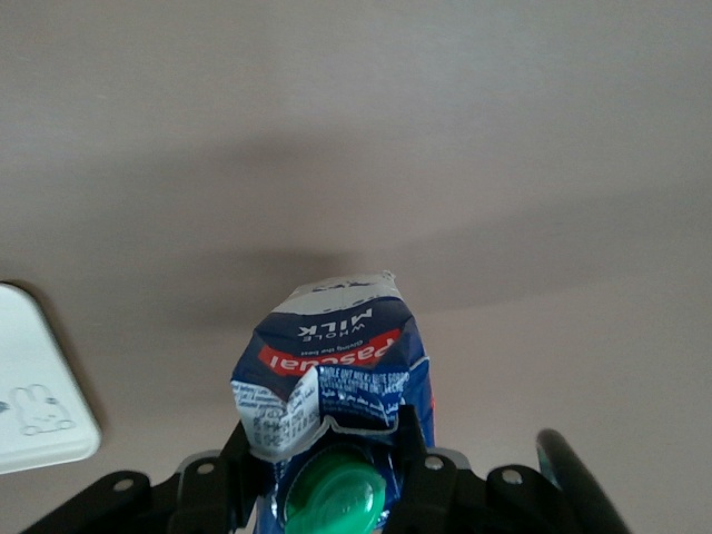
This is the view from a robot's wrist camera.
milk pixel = x=334, y=373
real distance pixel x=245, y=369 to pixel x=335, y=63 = 302 millimetres
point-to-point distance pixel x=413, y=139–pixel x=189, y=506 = 341 millimetres
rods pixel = not in the image
